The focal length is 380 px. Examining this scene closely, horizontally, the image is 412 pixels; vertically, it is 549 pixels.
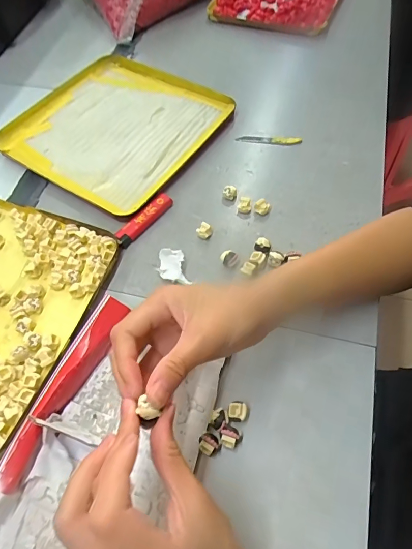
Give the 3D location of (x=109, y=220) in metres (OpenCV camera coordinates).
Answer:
(-0.109, -0.061, 0.428)

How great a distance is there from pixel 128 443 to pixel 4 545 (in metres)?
0.166

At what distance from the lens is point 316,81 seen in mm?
575

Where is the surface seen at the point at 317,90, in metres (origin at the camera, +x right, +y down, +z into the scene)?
(0.169, -0.281, 0.578)

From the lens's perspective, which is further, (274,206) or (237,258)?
(274,206)

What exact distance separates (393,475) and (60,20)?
808 mm

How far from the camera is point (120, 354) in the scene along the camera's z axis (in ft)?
0.803

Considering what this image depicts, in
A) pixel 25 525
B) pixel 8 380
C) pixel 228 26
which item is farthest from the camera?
pixel 228 26

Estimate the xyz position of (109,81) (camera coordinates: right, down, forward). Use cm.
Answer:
(-14.2, -28.2, 55.5)

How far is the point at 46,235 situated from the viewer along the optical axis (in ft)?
1.334

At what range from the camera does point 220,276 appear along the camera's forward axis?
15.07 inches

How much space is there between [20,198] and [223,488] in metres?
0.387

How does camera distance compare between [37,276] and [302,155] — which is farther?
[302,155]

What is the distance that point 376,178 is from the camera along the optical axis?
0.439m

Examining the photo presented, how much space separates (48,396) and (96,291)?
0.357 feet

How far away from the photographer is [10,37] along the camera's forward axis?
24.90 inches

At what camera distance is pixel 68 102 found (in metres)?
0.525

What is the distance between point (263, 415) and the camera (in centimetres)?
31.6

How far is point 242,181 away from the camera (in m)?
0.449

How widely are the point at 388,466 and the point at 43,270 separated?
400 mm

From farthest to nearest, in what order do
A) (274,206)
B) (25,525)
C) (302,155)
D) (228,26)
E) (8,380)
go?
(228,26) → (302,155) → (274,206) → (8,380) → (25,525)

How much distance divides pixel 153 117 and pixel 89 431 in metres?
0.387

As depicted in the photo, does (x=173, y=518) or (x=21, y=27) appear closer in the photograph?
(x=173, y=518)
